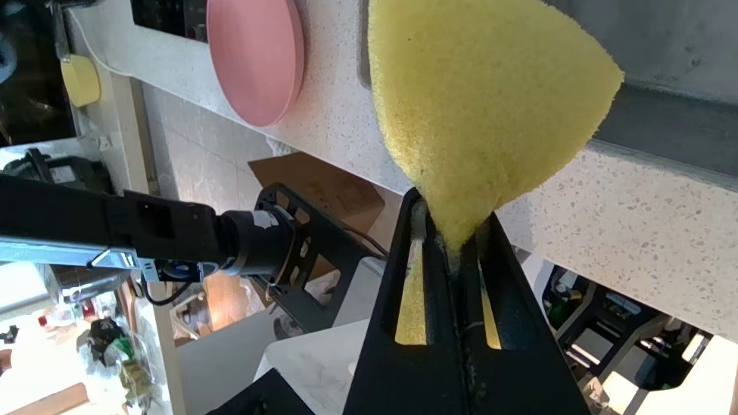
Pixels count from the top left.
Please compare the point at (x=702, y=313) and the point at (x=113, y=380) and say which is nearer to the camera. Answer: The point at (x=702, y=313), I think.
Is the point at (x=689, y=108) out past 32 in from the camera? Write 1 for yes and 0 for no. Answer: 0
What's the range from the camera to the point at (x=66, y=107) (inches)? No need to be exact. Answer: 51 in.
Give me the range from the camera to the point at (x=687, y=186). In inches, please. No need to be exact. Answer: Roughly 12 in from the viewpoint.
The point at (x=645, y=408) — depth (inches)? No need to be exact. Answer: I'd estimate 40 in.
